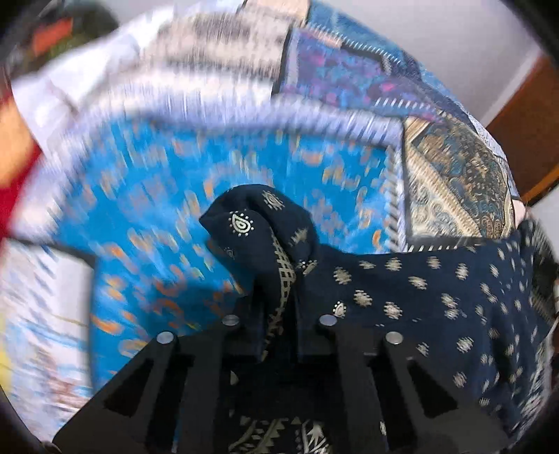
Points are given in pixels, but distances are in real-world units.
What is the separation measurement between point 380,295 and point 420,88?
36.5 cm

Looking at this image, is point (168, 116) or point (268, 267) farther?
point (168, 116)

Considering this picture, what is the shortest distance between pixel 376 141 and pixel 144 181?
189 mm

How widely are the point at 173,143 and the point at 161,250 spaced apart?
0.277 feet

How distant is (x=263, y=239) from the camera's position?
0.108 metres

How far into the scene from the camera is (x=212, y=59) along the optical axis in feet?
0.647

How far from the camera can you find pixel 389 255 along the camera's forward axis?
0.487 ft

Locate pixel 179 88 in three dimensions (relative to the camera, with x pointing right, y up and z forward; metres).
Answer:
(-0.101, 0.137, 0.167)

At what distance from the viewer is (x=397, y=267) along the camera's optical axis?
0.138 m

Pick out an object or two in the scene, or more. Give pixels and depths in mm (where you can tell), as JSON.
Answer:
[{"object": "patchwork bedspread", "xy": [245, 168], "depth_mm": 156}, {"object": "wooden door", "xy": [531, 133]}, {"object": "large navy garment", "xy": [419, 297], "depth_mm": 120}]

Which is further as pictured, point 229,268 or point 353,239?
point 353,239

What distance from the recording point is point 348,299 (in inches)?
4.82

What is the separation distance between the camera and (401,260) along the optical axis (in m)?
0.143

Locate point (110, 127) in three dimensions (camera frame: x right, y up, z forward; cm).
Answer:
(-13.9, 8.1, 12.2)

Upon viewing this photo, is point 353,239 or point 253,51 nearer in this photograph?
point 353,239

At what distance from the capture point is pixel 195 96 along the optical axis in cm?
16.6

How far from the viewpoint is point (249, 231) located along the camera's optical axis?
107 mm

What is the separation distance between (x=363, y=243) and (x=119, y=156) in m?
0.200
